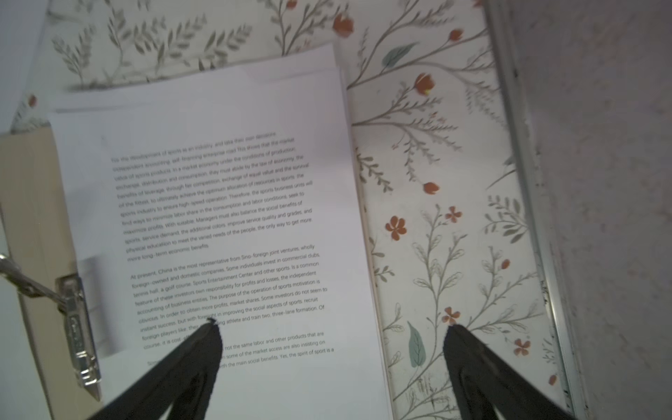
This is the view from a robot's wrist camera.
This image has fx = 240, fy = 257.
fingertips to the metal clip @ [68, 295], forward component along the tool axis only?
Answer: 61mm
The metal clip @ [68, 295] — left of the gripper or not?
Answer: Yes
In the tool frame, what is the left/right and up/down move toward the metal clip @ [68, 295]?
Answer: 185mm to the left / 40mm down
